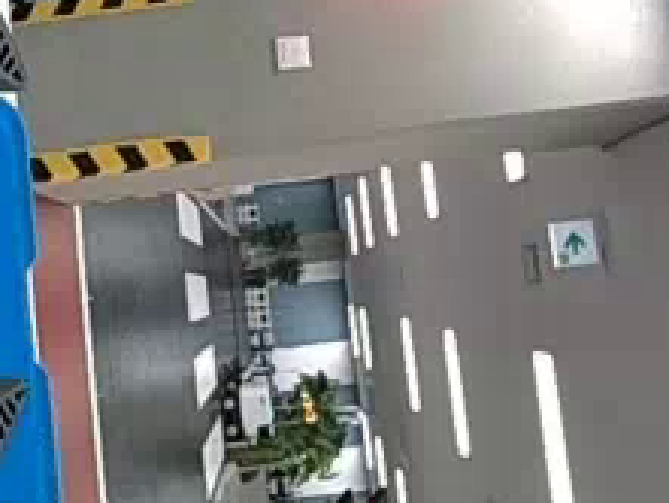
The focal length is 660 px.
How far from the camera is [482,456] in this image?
236.47 inches

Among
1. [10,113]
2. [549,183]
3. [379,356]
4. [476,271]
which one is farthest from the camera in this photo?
[379,356]

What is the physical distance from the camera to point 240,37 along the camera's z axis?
8.233 feet

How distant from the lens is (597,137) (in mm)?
3185

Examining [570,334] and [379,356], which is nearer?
[570,334]

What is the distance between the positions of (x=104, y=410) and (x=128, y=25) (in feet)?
6.55

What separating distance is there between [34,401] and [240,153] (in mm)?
2076

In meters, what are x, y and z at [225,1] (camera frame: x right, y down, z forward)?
(-0.430, -0.983, 2.519)

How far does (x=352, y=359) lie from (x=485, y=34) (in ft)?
17.89

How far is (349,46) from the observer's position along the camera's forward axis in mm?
2537

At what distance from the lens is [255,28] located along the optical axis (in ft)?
8.26

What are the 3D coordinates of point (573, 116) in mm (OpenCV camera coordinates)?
(942, -540, 2736)

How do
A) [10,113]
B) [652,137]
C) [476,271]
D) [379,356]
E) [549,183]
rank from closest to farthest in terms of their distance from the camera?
[10,113], [652,137], [549,183], [476,271], [379,356]

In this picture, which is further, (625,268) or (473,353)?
(473,353)

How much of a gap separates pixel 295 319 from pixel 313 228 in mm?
1072

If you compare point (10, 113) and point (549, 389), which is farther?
point (549, 389)

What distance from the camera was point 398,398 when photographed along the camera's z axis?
7.13 m

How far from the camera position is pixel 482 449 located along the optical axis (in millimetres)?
6004

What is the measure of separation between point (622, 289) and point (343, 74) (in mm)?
1892

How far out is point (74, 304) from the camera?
3085 mm

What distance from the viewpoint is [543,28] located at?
102.24 inches

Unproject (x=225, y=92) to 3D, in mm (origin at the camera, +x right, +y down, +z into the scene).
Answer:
(-422, -613, 2485)

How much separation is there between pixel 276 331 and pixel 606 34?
5.56 metres
